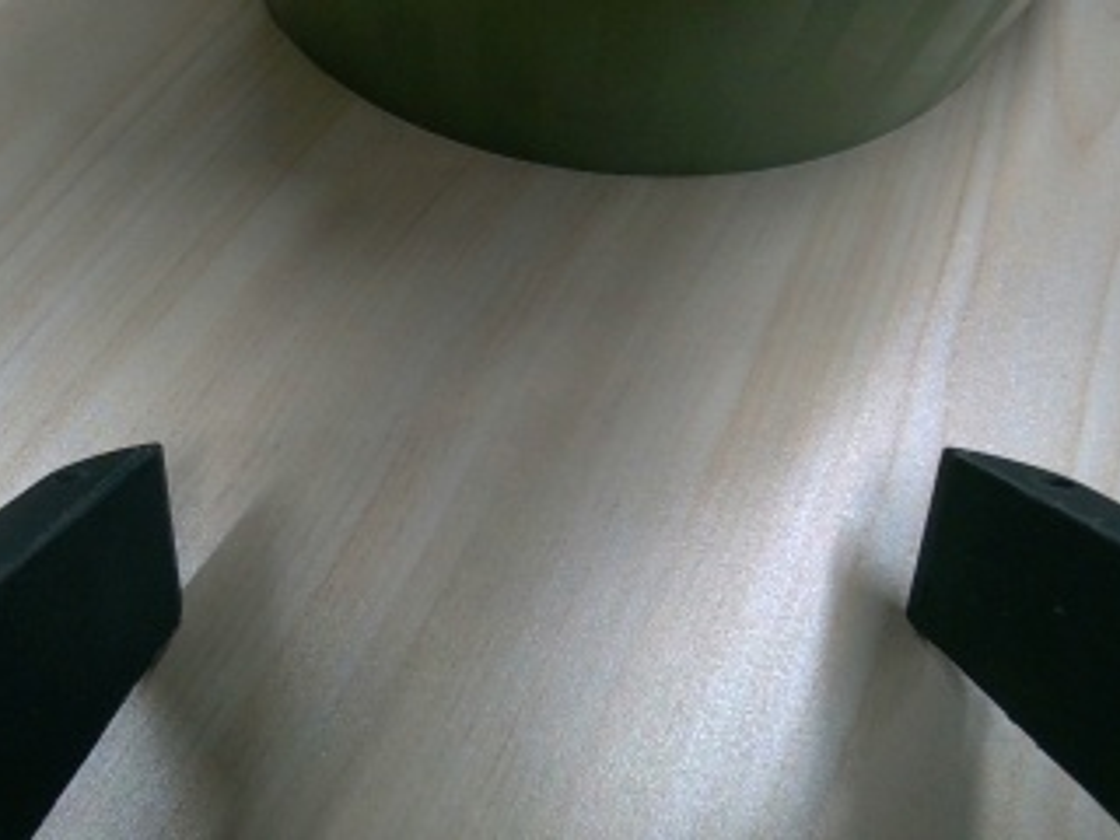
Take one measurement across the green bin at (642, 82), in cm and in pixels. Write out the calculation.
True size ≈ 11.1 cm
Edge pixels: (344, 87), (957, 87)
Size in pixels = 957 - 344 = 613 px
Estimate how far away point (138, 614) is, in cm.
7.6
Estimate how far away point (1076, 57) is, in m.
0.15
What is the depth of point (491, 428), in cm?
11.1
